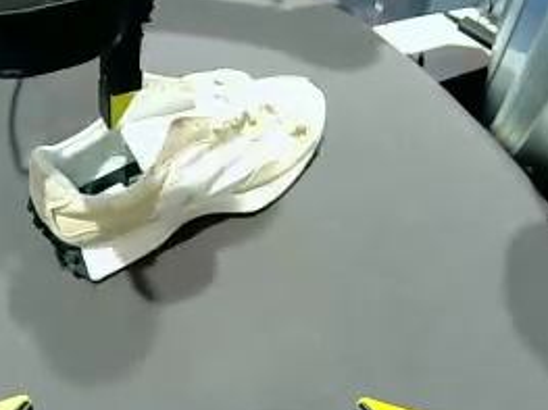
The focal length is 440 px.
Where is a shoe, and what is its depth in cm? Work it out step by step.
Pixel: (211, 148)
Endpoints: (145, 76), (206, 215)
Size in the image = √((206 - 145)² + (215 - 76)²) = 152 px
Real size ≈ 12.8 cm
Distance from the camera = focal length · real size / size in the image = 440 · 12.8 / 152 = 37.1 cm
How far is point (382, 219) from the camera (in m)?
0.394
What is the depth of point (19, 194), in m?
0.425
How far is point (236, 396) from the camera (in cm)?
32.3
